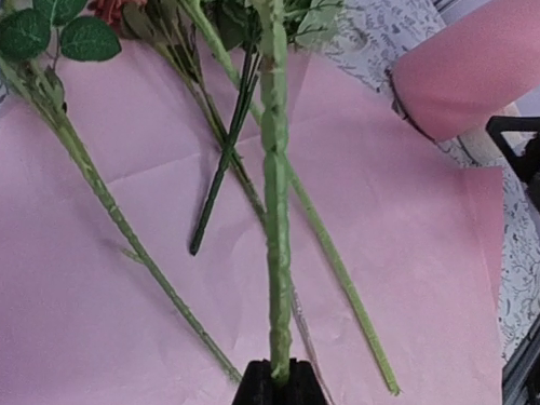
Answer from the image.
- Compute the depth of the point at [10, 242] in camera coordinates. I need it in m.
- It's 0.16 m away.
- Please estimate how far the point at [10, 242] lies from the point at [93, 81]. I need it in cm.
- About 11 cm apart.
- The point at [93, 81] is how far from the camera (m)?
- It's about 0.21 m away.
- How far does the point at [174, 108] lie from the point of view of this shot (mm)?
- The depth is 239 mm.
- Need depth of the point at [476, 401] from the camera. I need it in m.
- Estimated at 0.31 m.
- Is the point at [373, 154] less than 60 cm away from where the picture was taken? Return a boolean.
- true
